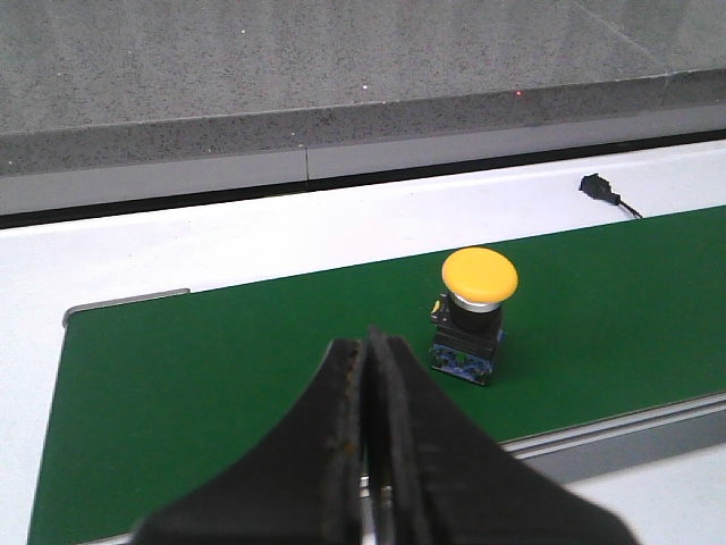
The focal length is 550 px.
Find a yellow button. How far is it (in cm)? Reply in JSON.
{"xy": [480, 275], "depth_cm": 28.1}
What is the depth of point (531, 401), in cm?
31.5
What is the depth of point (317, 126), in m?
0.519
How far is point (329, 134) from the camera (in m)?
0.528
